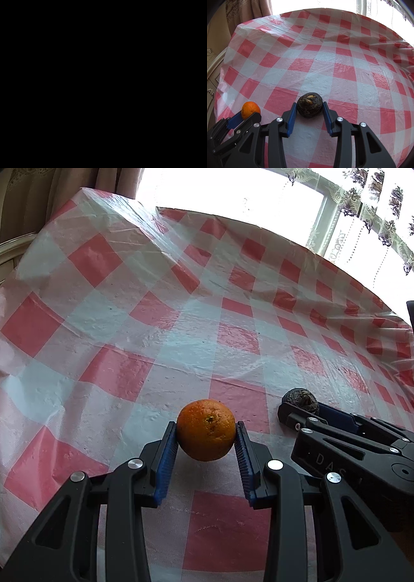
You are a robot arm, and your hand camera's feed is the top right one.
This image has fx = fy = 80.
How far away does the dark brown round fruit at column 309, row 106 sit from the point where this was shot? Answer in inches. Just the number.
4.2

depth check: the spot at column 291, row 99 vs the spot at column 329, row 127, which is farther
spot at column 291, row 99

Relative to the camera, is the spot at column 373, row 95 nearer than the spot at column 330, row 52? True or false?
true

